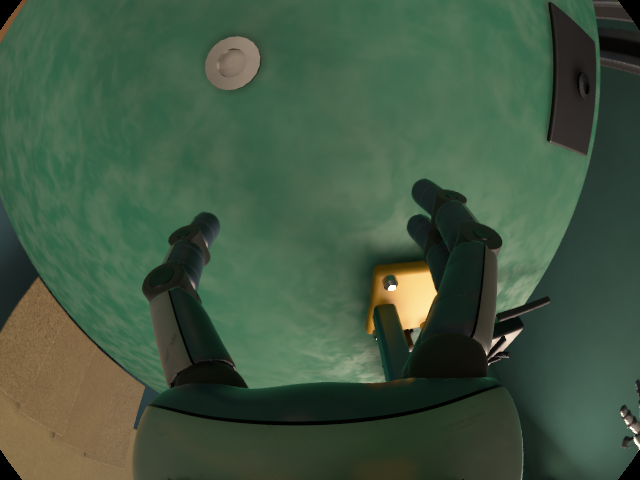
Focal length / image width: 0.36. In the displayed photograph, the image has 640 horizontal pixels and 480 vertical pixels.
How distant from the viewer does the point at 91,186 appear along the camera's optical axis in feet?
0.561

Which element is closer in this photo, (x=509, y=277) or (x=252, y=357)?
(x=509, y=277)

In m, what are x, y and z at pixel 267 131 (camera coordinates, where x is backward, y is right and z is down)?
(-0.164, -0.041, -0.085)

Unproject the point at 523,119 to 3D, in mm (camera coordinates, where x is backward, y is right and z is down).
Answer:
(-146, 208, -123)

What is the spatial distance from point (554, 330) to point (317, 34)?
7.969ft

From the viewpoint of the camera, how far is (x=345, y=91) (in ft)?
0.484

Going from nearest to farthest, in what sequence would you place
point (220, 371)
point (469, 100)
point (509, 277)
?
1. point (220, 371)
2. point (469, 100)
3. point (509, 277)

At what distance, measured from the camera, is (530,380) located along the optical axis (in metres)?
1.261

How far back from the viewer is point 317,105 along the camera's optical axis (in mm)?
154

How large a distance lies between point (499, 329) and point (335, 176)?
443mm

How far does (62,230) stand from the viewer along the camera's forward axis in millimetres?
199

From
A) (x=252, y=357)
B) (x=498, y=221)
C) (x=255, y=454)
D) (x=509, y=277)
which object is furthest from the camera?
(x=252, y=357)

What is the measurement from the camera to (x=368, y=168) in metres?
0.184

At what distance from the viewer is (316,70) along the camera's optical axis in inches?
5.42

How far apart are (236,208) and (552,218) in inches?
16.53

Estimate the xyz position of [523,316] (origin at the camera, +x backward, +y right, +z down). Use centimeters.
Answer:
(-156.0, 201.2, 75.6)

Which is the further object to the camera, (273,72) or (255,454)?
(273,72)

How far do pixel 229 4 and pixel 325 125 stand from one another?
132 mm

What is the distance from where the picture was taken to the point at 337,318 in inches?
11.81

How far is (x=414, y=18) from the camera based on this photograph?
0.108 m

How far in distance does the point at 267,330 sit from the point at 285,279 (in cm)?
11.4

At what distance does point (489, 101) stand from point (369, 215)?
164 mm

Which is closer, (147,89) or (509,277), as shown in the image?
(147,89)
